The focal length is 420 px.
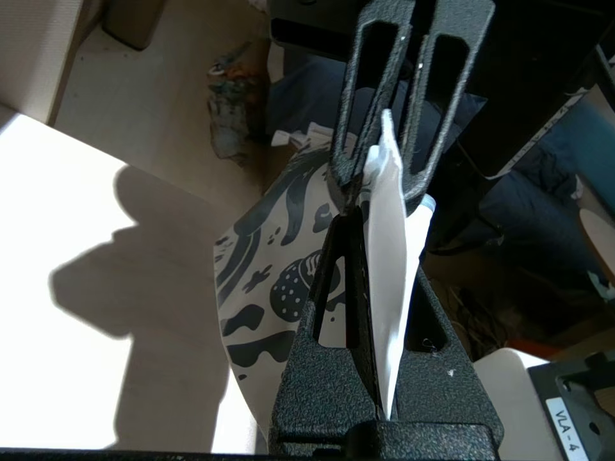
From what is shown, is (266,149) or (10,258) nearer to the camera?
(10,258)

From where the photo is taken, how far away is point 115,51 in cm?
159.7

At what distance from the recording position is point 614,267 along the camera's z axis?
41.09 inches

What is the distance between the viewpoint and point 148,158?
4.499 ft

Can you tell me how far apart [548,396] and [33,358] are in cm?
29.9

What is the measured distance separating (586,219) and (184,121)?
1414mm

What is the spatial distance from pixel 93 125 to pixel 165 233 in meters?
1.226

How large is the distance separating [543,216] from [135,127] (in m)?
1.537

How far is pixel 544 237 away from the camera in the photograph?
1581 millimetres

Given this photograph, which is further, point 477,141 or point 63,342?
point 477,141

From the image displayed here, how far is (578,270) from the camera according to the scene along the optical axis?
169.4 cm

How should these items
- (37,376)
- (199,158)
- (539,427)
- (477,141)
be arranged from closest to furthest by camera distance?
(37,376)
(539,427)
(477,141)
(199,158)

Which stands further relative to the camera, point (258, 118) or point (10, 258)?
point (258, 118)

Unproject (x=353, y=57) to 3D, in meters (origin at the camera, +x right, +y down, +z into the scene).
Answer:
(0.013, -0.048, 0.114)

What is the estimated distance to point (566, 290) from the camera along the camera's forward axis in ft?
5.840

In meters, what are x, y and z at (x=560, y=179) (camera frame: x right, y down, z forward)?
(1.157, -0.233, 1.815)

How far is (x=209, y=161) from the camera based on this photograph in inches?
60.76

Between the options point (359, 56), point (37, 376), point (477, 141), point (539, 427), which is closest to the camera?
point (359, 56)

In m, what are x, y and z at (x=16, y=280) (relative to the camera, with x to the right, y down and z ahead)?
(-0.147, 0.026, 0.214)

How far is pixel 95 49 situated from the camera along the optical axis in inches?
60.50

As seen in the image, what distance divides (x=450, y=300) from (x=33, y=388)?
1.865 metres

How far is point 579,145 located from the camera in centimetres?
216.2

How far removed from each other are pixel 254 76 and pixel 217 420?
177.8 centimetres
